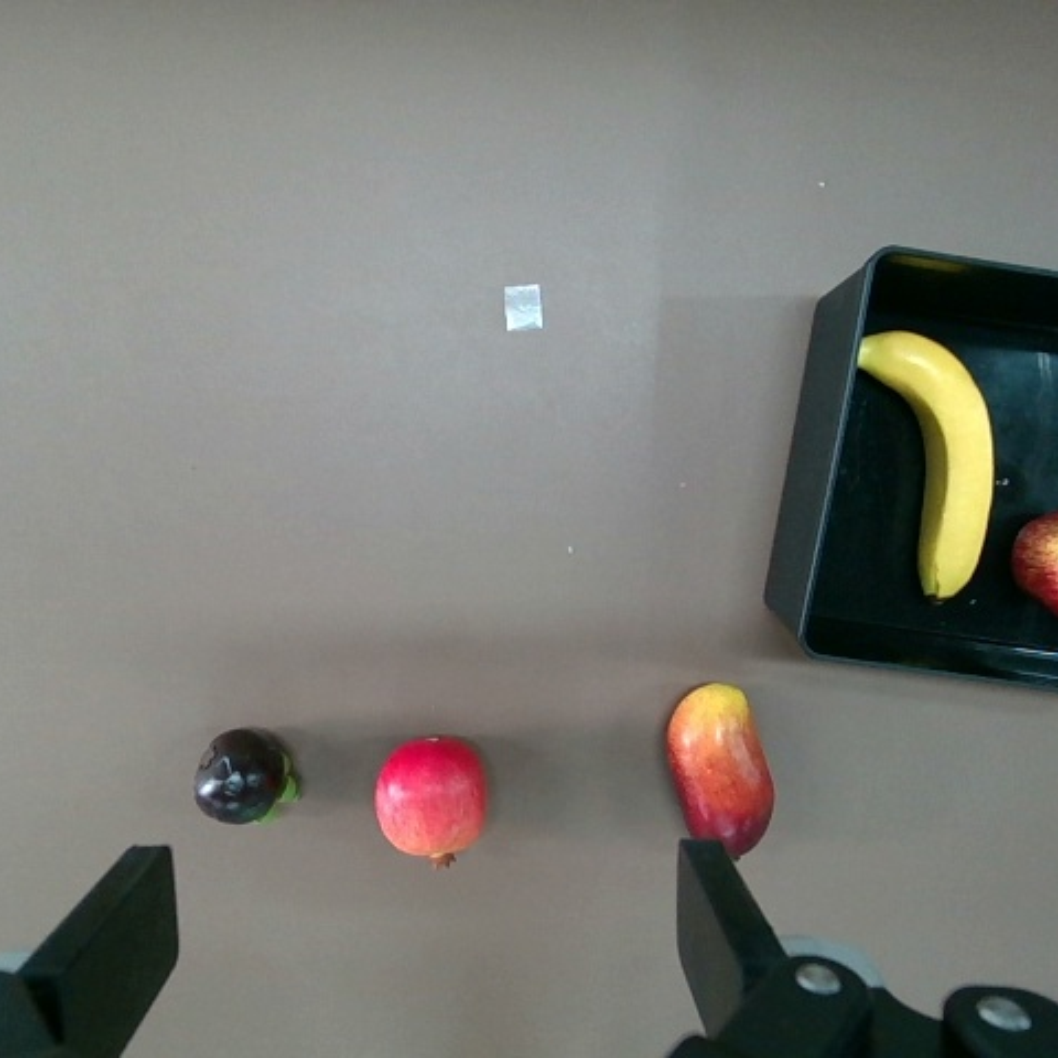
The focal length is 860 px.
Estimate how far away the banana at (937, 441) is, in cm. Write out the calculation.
Real size ≈ 16.2 cm
Edges: (906, 331), (974, 566)
Size in pixels = sqrt((974 - 906)^2 + (566 - 331)^2) = 245 px
Distance = focal length * real size / size in pixels = 860 * 16.2 / 245 = 56.9 cm
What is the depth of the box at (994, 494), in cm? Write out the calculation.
Real size ≈ 26.6 cm
Edges: (970, 674), (1026, 268)
Size in pixels = sqrt((1026 - 970)^2 + (674 - 268)^2) = 410 px
Distance = focal length * real size / size in pixels = 860 * 26.6 / 410 = 55.8 cm
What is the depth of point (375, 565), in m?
0.599
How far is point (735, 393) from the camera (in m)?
0.586
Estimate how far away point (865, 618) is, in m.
0.602
